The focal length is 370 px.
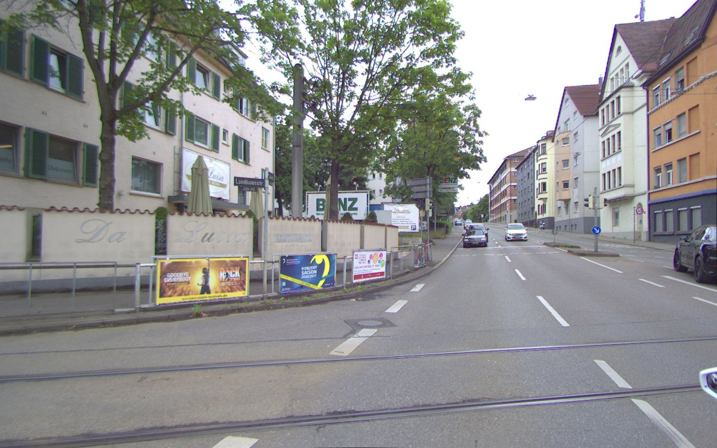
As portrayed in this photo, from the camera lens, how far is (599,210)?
41495mm

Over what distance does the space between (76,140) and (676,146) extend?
123 ft

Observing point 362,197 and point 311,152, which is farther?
point 311,152

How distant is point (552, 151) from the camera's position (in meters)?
54.3

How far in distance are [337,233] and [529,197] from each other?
71565mm

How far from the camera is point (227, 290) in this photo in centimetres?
802

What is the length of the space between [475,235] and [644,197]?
17.4 meters

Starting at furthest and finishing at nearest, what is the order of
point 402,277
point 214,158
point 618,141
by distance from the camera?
point 618,141 > point 214,158 > point 402,277

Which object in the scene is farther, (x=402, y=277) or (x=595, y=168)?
(x=595, y=168)

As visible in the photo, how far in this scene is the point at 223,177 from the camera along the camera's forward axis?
21.5m

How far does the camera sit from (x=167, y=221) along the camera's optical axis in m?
9.90

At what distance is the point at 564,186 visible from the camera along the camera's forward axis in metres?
52.0

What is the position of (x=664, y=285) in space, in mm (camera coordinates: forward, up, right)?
(9769, -1498, 8048)

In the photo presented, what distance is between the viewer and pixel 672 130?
93.9 feet

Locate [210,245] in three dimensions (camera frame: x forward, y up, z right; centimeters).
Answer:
(1052, -52, -432)

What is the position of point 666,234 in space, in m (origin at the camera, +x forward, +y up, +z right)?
(29.37, -0.59, 24.35)

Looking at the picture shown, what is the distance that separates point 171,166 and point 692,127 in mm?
33822

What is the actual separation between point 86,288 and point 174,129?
11.1 metres

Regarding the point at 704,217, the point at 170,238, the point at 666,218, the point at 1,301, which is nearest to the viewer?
the point at 1,301

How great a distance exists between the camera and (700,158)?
25.3 meters

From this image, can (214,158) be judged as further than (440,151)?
No

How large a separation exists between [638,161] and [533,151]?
41.2 meters

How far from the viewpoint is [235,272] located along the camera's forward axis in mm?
8157
